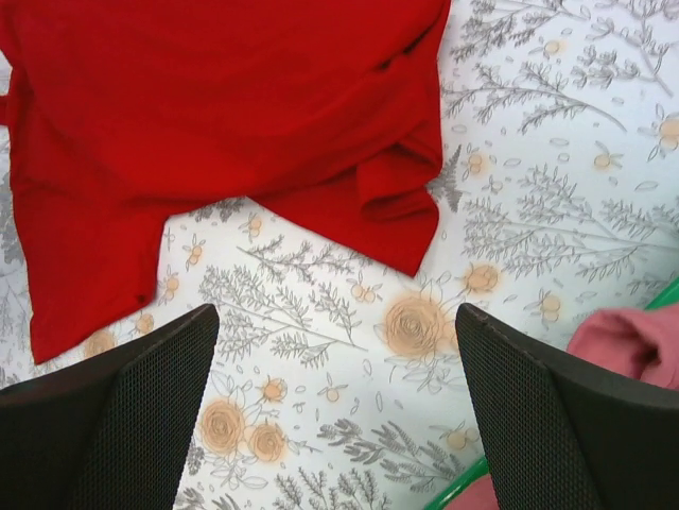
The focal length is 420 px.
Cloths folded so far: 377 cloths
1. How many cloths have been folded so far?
So far, 377 cloths have been folded.
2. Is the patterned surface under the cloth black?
No, it's mostly white.
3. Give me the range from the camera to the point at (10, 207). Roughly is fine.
0.46 metres
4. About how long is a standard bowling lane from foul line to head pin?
It is about 18 metres, or 60 feet, long.
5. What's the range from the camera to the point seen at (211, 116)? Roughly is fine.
0.38 metres
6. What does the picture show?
A crumpled red cloth lies on a white surface with a floral and leaf print, with dark gripper fingers at the bottom and a pinkish-red cloth by a green edge at the lower right.
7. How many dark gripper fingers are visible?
Two gripper fingers.
